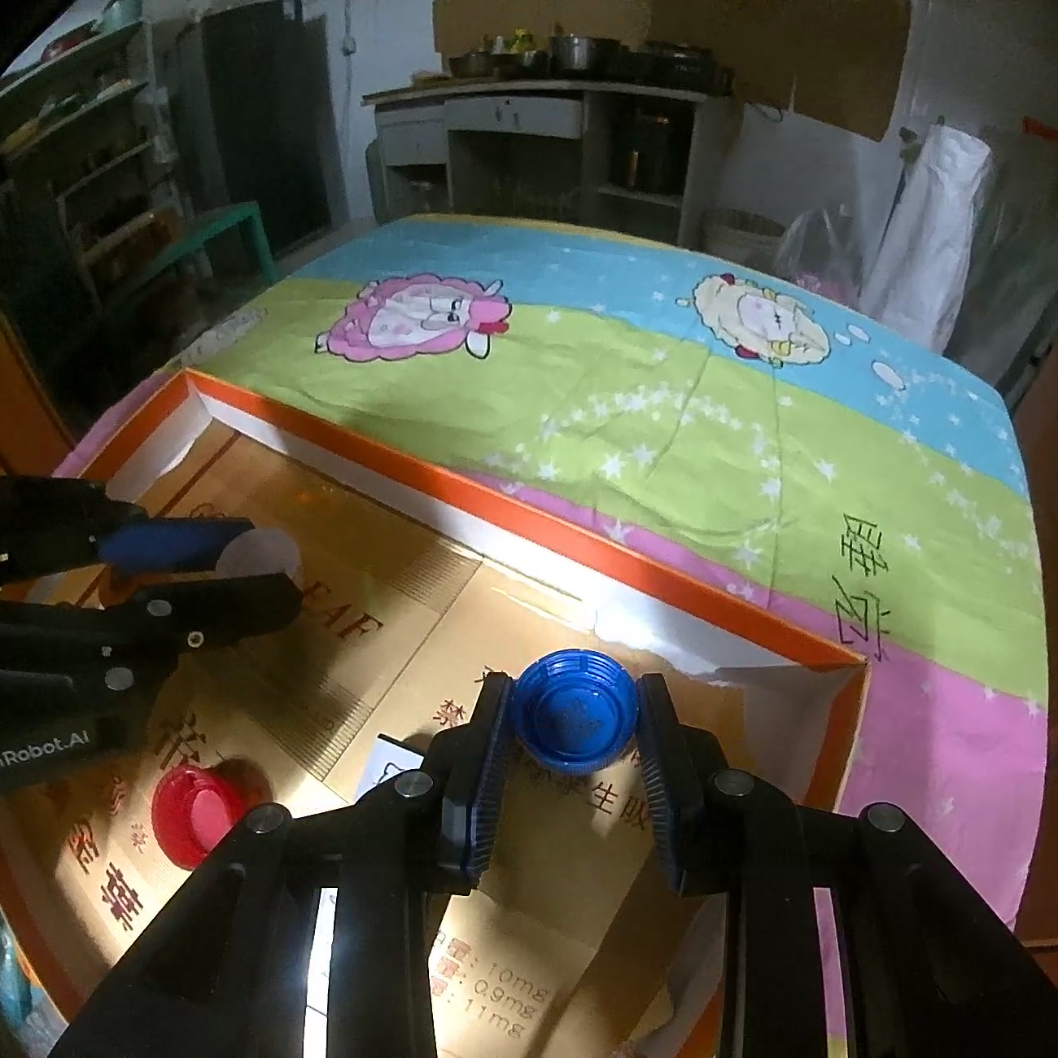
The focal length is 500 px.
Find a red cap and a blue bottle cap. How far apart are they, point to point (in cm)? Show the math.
Red cap: pixel (198, 815), depth ≈ 9.4 cm
Blue bottle cap: pixel (576, 721), depth ≈ 11.3 cm
Gap in the image plane ≈ 10.8 cm
Depth gap = 11.3 − 9.4 = 1.9 cm
Straight-line distance = √(gap in the image plane² + depth gap²) = √(10.8² + 1.9²) = 11.0 cm
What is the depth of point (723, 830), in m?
0.071
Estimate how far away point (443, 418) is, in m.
0.201
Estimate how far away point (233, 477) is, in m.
0.178
